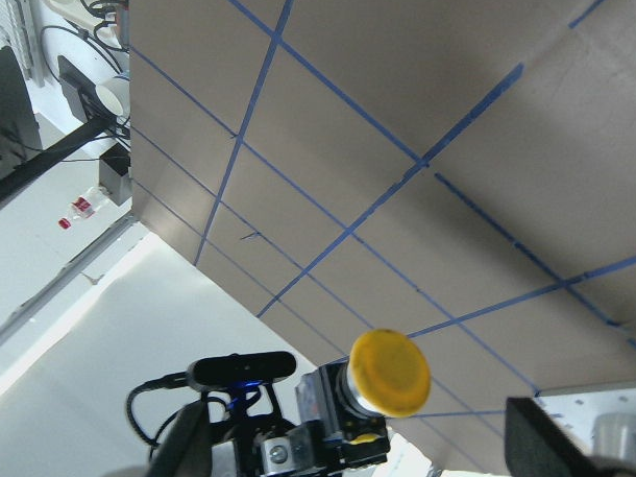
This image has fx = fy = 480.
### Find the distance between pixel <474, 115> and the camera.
518 millimeters

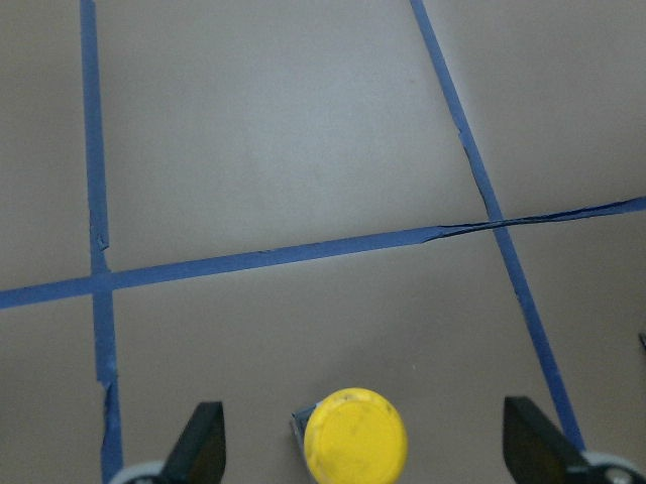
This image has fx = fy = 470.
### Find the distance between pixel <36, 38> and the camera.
303 millimeters

